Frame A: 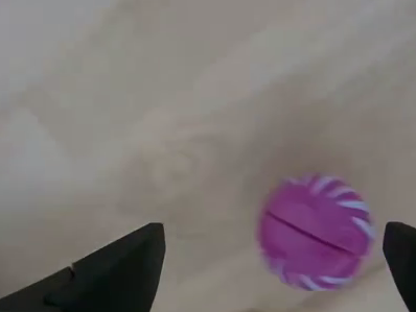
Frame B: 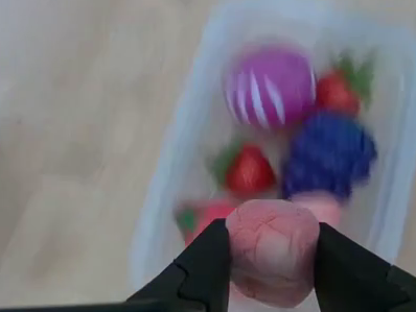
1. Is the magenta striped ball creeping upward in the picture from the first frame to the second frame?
Yes
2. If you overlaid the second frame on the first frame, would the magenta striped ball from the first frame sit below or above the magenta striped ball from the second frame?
Below
